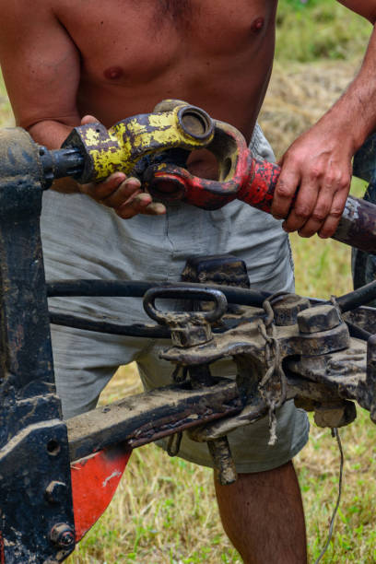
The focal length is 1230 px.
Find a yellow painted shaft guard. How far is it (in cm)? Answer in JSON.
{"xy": [131, 141], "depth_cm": 144.7}
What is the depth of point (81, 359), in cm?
180.8
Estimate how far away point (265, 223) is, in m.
1.889
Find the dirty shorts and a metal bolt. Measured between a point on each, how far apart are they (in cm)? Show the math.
Dirty shorts: pixel (160, 261), depth ≈ 181.7 cm
Metal bolt: pixel (318, 319), depth ≈ 146.0 cm
Gap across the image ≈ 20.9 cm
Depth gap = 181.7 - 146.0 = 35.7 cm
Total distance = √(gap across the image² + depth gap²) = √(20.9² + 35.7²) = 41.4 cm
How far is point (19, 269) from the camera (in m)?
1.304
